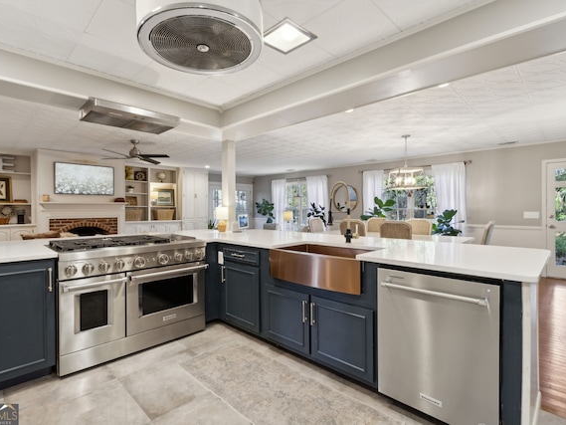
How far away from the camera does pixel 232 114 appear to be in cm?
372

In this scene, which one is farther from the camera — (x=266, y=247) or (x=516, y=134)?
(x=516, y=134)

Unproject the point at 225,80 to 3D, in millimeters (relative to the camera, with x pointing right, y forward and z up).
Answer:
(-560, 2934, 1279)

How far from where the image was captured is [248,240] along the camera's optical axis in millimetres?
2823

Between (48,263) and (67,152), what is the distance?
4813 mm

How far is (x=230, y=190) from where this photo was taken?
4.28m

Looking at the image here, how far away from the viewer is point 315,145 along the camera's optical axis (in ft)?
18.3

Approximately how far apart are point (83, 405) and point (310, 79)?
2.99 meters

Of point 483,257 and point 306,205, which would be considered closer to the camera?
point 483,257

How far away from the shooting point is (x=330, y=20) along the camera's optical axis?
2.04m

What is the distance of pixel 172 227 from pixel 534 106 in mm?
7422

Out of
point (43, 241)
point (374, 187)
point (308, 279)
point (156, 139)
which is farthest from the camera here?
point (374, 187)

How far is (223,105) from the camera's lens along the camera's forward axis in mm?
3703

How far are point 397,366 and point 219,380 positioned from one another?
1.16 metres

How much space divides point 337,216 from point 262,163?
255 centimetres

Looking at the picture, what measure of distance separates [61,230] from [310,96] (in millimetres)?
5691

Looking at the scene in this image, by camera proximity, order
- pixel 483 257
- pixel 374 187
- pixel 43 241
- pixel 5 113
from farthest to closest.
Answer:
pixel 374 187 > pixel 5 113 > pixel 43 241 > pixel 483 257

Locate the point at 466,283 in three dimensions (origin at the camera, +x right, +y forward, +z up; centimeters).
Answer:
(89, 152, -34)

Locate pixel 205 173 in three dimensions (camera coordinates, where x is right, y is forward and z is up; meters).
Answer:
(-2.19, 8.53, 1.09)

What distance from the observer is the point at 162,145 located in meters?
5.30

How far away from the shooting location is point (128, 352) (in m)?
2.38

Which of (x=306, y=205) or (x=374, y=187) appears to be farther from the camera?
(x=306, y=205)

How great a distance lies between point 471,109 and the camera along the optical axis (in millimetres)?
3642
